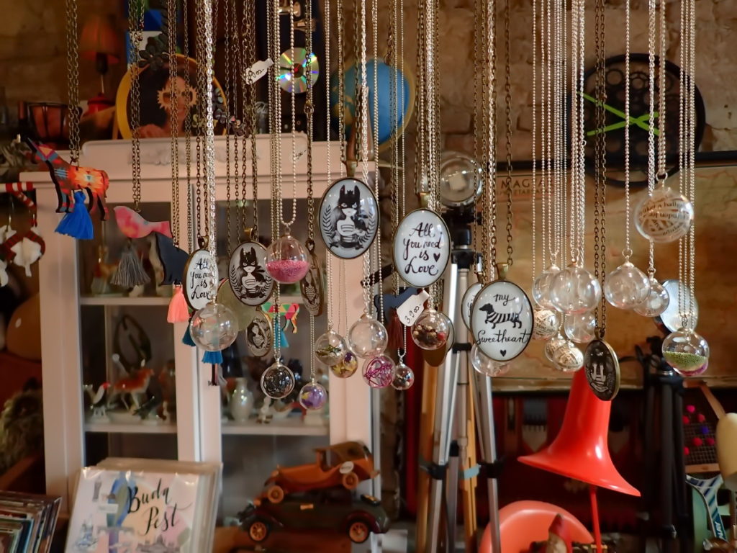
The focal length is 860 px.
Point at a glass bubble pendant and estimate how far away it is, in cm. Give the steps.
Location: (664, 215)
Opposite edges: (635, 223), (693, 208)
Span in the image = √((693 − 635)² + (223 − 208)²) = 60 px
Physical span ≈ 3.3 cm
Depth = focal length × physical span / span in the image = 860 × 3.3 / 60 = 47.3 cm
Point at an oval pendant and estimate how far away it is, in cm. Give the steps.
Location: (347, 218)
Opposite edges: (347, 258), (349, 178)
Span in the image = √((349 − 347)² + (258 − 178)²) = 80 px
Physical span ≈ 4.0 cm
Depth = focal length × physical span / span in the image = 860 × 4.0 / 80 = 43.0 cm
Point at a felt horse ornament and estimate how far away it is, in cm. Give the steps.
Location: (73, 181)
Opposite edges: (27, 141), (108, 209)
Span in the image = √((108 − 27)² + (209 − 141)²) = 106 px
Physical span ≈ 6.2 cm
Depth = focal length × physical span / span in the image = 860 × 6.2 / 106 = 50.3 cm
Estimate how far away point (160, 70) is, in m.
0.728
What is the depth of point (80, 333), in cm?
73.9
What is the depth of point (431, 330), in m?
0.457
